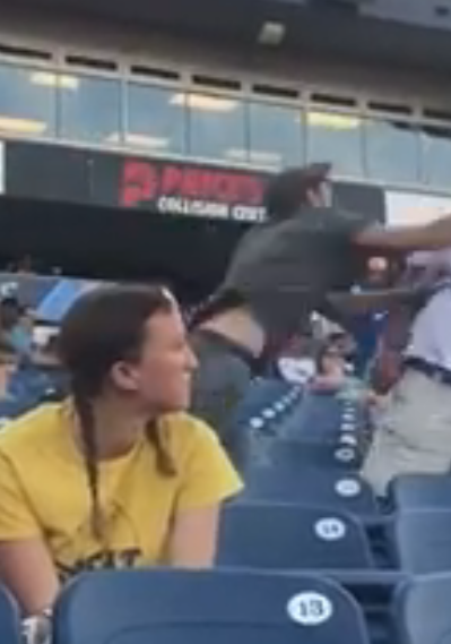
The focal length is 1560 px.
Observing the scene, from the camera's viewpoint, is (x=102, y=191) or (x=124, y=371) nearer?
(x=124, y=371)

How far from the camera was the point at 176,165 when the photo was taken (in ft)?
59.5

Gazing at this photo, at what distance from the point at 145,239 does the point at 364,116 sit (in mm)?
3470

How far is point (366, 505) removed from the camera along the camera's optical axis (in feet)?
14.6

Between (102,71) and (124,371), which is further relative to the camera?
(102,71)

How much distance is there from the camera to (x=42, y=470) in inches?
110

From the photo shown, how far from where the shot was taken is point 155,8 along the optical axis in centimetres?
1847

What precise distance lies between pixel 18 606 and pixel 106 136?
622 inches

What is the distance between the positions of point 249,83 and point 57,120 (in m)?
2.77

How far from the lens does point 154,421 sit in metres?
2.92

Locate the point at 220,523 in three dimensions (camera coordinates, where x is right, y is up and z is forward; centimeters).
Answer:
(-1, -44, 339)

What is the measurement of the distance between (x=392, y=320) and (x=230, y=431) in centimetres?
82

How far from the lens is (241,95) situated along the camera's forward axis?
1946 centimetres

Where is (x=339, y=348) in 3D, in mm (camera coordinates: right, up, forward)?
(788, -179, 10765)

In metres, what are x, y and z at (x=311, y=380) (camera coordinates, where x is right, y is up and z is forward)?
(0.56, -0.38, 10.09)

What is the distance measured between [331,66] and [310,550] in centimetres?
1686

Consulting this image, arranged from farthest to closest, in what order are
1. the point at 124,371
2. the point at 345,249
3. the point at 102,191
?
1. the point at 102,191
2. the point at 345,249
3. the point at 124,371

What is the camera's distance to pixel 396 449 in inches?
183

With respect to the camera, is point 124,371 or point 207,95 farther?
point 207,95

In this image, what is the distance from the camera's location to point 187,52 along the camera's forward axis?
19.2 m

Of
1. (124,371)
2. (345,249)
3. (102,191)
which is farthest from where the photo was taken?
(102,191)

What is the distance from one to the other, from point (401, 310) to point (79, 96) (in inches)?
567

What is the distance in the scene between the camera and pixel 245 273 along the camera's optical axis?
399 centimetres
